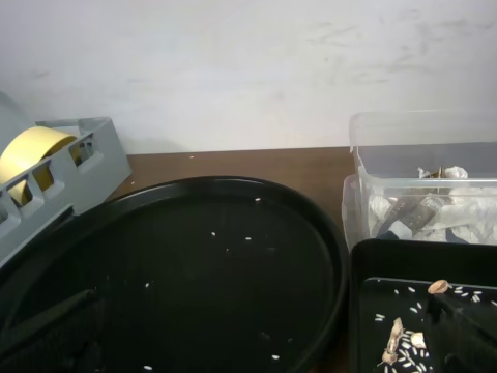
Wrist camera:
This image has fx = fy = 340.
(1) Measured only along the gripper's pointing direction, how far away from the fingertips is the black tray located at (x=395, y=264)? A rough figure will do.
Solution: 185 mm
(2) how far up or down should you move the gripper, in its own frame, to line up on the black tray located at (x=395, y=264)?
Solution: 127 mm down
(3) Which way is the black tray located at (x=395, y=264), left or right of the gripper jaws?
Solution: right
